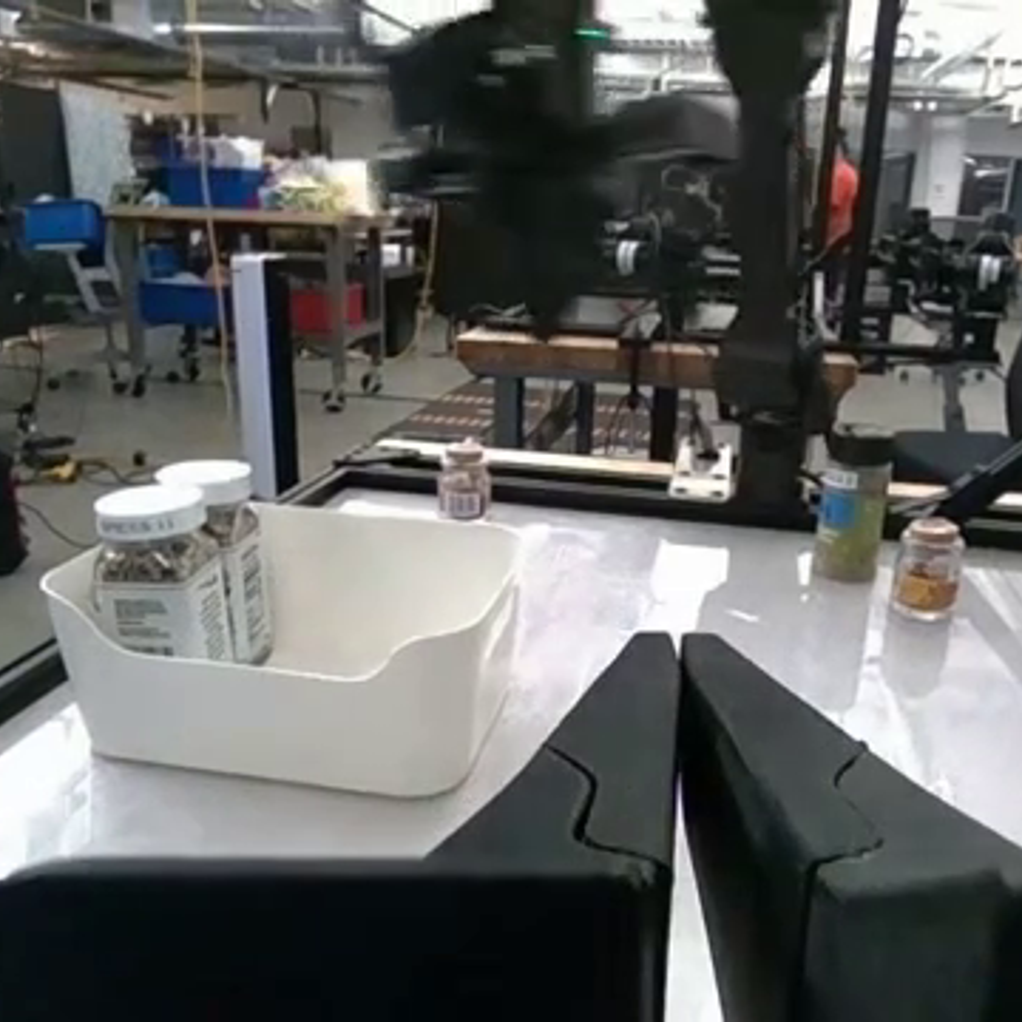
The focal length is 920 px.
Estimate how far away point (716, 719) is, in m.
0.08
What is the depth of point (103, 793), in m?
0.38
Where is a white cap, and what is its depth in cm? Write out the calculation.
Pixel: (149, 512)
Opposite edges: (98, 521), (202, 503)
Size in the image = √((202 − 98)² + (521 − 503)²) = 106 px
Actual size ≈ 4.3 cm
Distance = focal length × actual size / size in the image = 920 × 4.3 / 106 = 37.3 cm
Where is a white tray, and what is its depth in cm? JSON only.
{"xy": [361, 711], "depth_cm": 36.7}
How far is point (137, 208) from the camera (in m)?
4.35
